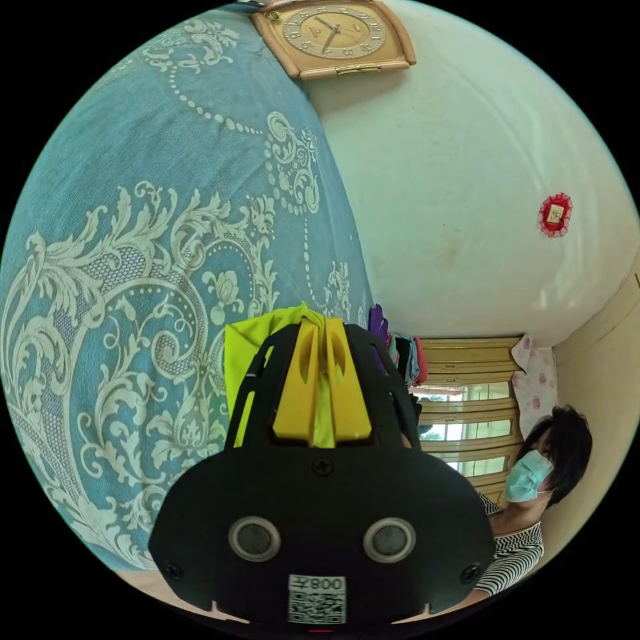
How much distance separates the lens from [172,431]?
181 mm

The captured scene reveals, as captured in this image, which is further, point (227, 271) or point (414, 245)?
point (414, 245)

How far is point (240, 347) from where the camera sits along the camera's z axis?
0.957 feet

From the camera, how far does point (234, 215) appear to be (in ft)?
0.962

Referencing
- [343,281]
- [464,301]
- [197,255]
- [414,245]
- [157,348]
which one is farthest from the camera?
[464,301]

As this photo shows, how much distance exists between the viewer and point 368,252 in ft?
4.917

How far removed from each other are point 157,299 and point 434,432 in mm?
3226

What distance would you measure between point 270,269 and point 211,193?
209 mm

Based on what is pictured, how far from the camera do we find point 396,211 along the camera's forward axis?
1.089 meters

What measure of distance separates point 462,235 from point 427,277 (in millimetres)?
568

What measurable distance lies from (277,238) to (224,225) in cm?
17.0

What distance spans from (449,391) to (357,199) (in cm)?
283.4

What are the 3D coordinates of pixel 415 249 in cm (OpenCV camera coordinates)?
(78.0, -62.6, 136.4)

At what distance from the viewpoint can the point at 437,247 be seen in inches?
50.46

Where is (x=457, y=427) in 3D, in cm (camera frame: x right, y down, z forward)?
(202.7, 152.2, 210.5)

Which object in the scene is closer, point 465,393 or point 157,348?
point 157,348

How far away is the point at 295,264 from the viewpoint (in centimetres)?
51.1

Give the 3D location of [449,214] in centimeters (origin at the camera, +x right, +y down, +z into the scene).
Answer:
(89.4, -77.3, 98.5)

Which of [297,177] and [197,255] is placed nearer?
[197,255]

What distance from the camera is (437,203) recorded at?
37.29 inches

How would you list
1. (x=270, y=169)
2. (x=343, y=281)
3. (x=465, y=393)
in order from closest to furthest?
(x=270, y=169)
(x=343, y=281)
(x=465, y=393)

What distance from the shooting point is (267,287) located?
1.323 ft

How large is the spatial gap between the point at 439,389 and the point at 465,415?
1.957ft
